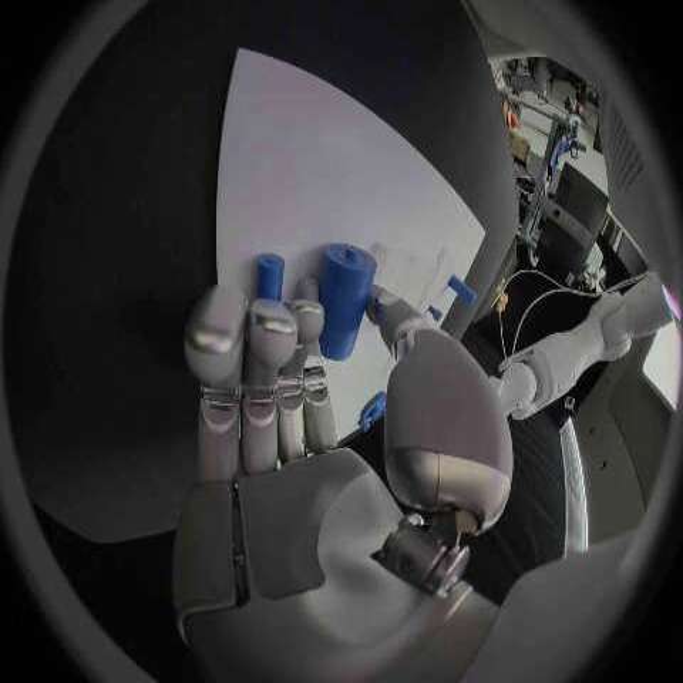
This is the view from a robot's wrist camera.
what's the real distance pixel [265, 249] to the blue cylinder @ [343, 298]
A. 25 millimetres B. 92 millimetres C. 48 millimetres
C. 48 millimetres
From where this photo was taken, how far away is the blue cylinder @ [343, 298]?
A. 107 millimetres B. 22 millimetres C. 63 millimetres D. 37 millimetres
A. 107 millimetres
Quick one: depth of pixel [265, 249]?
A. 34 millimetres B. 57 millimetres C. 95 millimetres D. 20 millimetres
C. 95 millimetres
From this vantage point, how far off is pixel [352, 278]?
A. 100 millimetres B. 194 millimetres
A. 100 millimetres
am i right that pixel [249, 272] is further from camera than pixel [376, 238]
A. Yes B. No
B. No
